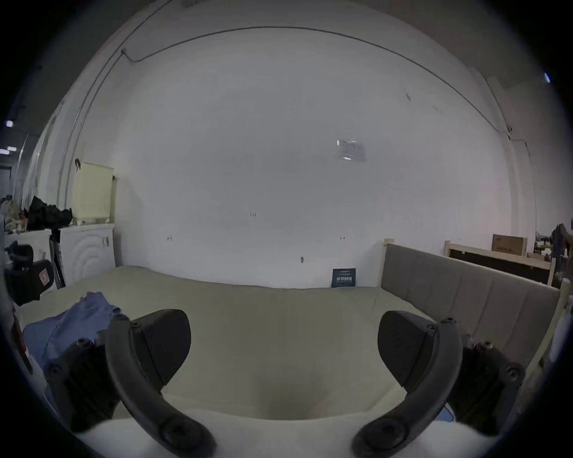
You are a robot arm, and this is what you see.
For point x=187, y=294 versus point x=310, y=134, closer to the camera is point x=187, y=294.
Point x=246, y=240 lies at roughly 108.8 centimetres from the camera.
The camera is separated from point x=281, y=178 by 108.0 centimetres.
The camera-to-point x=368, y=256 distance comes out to 112.9 centimetres.
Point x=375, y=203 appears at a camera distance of 111.1 centimetres.
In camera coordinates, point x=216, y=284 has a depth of 101.1 centimetres.
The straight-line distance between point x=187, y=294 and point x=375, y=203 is 134.7 centimetres.
